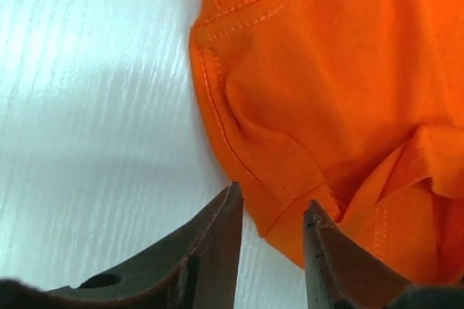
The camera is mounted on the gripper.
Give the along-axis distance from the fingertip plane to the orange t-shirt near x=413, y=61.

0.113 meters.

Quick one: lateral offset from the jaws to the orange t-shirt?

0.078 meters right.

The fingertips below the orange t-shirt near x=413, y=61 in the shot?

Yes.

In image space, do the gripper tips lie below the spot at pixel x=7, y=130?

Yes.

